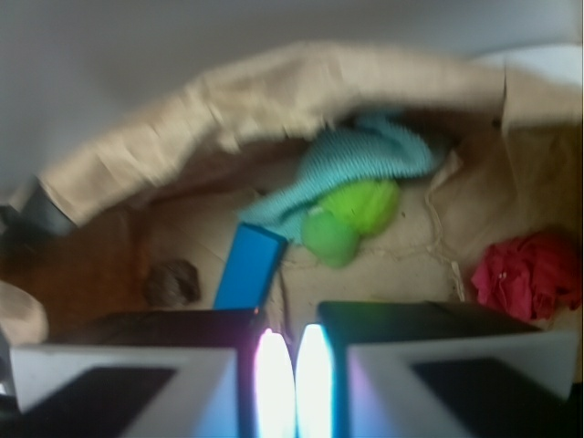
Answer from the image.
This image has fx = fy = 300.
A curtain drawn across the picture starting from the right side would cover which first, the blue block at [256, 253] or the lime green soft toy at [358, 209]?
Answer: the lime green soft toy
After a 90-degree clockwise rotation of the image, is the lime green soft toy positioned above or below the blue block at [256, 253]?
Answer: below
